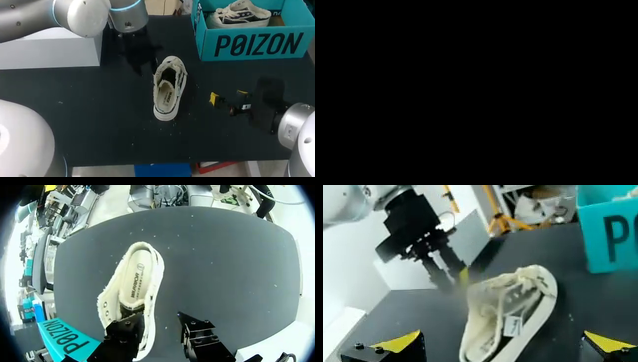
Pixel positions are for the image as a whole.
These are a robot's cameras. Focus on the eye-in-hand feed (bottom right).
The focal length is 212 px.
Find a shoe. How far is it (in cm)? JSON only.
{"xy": [508, 310], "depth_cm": 33.6}
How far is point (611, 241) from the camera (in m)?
0.377
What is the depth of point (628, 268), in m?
0.395
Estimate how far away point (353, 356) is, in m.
0.064
